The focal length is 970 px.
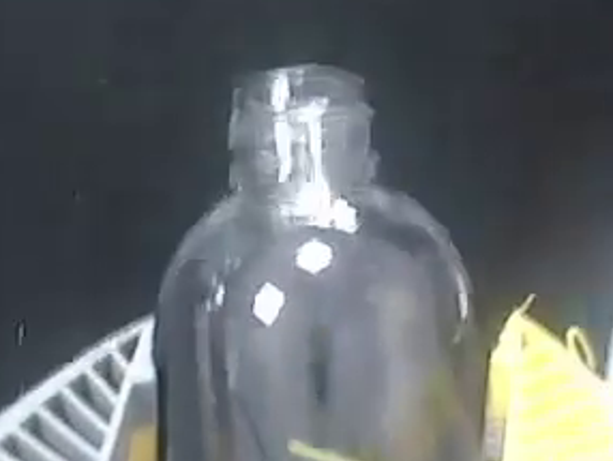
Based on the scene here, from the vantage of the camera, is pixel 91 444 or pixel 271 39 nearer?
pixel 91 444

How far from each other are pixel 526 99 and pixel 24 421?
0.129 metres

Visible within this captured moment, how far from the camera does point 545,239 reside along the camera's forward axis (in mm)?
182

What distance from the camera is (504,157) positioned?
0.192 m

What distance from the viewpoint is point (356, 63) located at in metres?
0.207

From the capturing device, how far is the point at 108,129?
20.1cm

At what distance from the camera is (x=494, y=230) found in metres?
0.184

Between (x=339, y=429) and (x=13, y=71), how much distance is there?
134 mm

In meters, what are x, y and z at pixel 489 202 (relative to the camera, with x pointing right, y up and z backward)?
(0.035, 0.005, -0.187)

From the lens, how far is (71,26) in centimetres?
21.7

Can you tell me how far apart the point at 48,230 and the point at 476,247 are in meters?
0.083

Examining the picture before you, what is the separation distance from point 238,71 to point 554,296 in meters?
0.081

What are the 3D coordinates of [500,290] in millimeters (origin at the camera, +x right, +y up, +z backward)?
(35, -11, -178)

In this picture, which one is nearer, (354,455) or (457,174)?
(354,455)

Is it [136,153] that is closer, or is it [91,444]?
[91,444]

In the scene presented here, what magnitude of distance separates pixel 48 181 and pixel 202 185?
0.032 m

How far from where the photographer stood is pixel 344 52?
208 mm

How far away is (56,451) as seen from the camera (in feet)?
0.337

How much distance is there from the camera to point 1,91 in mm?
209

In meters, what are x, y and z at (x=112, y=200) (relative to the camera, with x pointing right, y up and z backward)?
(-0.038, 0.006, -0.192)
